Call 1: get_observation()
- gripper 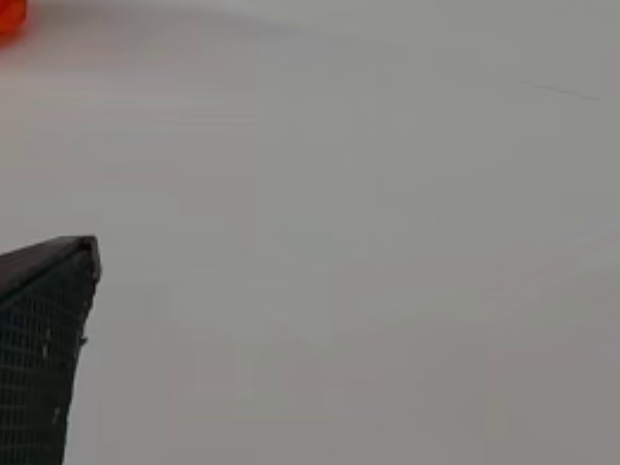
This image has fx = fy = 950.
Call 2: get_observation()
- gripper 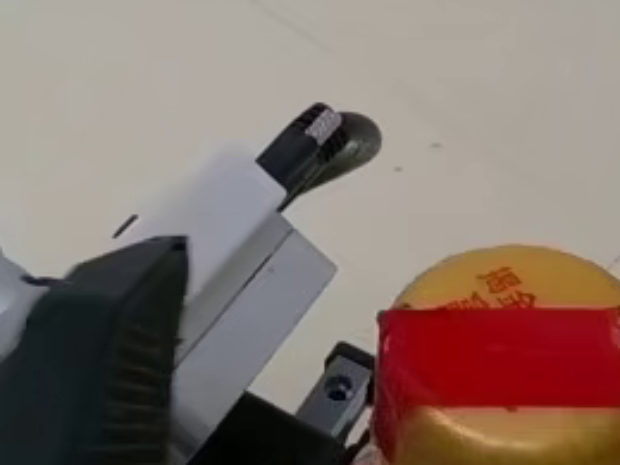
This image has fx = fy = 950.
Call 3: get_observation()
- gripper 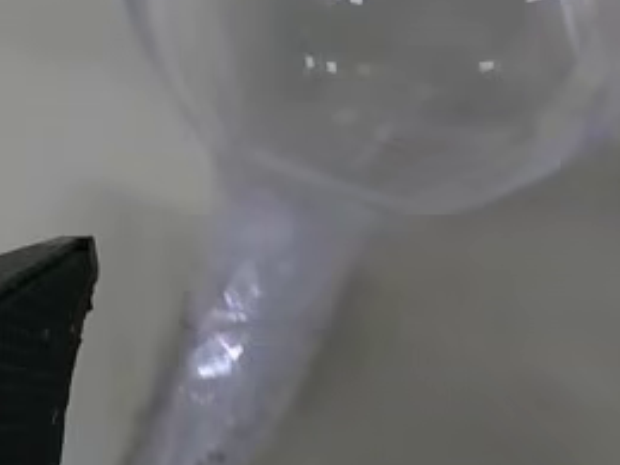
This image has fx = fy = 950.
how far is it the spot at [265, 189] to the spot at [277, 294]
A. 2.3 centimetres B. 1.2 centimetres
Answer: B
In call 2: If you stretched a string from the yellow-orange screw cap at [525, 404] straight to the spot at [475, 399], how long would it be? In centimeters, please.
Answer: 0.5 centimetres
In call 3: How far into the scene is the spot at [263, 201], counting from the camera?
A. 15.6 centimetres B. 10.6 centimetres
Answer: B
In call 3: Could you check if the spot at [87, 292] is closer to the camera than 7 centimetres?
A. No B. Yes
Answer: A
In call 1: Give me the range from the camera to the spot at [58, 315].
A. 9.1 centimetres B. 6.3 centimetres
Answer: A
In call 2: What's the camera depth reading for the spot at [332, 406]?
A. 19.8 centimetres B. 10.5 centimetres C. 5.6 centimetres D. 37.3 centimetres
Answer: A
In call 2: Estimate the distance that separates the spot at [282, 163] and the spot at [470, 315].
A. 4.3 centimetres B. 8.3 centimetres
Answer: B
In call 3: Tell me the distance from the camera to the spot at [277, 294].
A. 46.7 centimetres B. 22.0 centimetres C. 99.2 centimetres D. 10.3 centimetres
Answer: D
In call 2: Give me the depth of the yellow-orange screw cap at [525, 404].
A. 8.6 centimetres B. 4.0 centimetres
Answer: A
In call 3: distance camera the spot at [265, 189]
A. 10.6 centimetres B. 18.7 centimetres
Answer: A
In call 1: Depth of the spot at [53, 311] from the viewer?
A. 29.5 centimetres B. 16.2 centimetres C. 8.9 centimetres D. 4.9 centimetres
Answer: C
